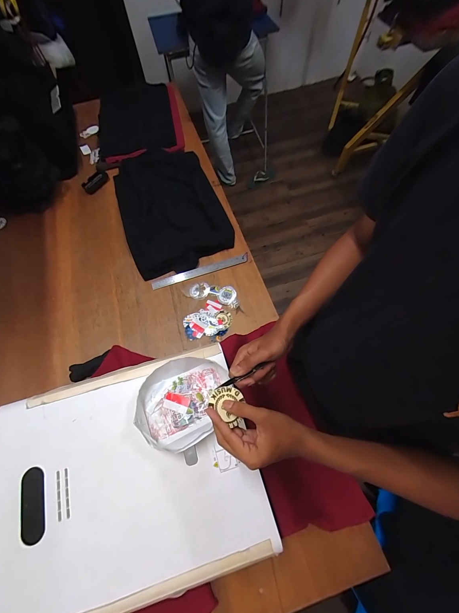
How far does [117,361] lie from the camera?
0.705 m

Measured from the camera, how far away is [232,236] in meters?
0.925

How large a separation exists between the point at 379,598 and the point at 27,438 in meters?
0.890

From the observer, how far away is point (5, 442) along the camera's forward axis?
1.631ft

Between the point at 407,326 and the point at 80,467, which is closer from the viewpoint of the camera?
the point at 407,326

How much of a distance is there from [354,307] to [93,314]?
2.458ft

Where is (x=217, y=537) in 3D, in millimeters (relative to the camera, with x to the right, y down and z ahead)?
(-21, 413, 441)

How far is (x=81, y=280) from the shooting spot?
32.93 inches

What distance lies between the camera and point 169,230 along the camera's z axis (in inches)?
36.14

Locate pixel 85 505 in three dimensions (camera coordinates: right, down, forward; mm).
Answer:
(-271, 371, 459)

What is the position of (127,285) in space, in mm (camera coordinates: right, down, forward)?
(-339, -69, 839)

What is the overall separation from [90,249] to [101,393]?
1.860 ft

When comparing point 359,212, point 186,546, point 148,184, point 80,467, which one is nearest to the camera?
point 186,546

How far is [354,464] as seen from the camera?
1.108 ft

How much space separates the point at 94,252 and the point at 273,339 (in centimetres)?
75.4

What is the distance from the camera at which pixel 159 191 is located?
3.241 feet

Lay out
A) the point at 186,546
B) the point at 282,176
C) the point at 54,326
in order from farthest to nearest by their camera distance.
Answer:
the point at 282,176, the point at 54,326, the point at 186,546

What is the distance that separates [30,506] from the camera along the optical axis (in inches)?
17.98

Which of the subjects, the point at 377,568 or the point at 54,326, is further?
the point at 54,326

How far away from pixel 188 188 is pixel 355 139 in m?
1.702

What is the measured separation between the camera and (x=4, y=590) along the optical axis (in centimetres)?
40.4

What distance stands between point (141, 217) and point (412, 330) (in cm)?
92.3

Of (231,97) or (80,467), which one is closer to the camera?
(80,467)
